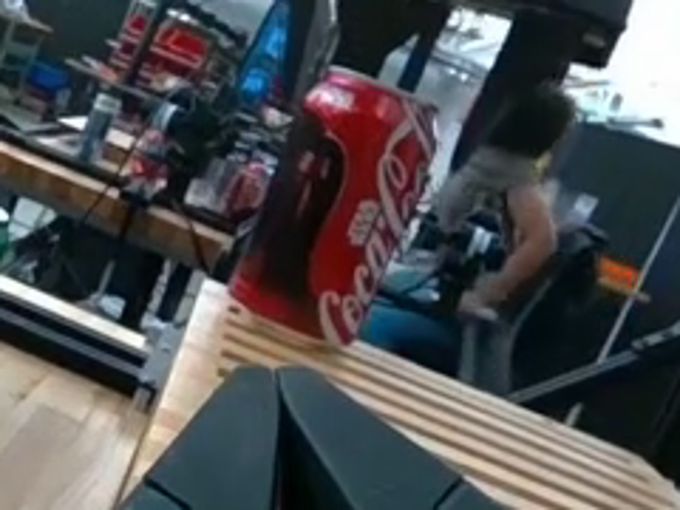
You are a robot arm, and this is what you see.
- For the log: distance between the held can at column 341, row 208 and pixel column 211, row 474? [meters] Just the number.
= 0.353
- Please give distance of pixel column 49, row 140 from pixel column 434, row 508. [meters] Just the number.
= 2.160
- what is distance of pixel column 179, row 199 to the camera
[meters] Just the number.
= 2.045
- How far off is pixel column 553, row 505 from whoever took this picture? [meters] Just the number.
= 0.402
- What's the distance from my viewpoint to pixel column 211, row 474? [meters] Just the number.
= 0.075
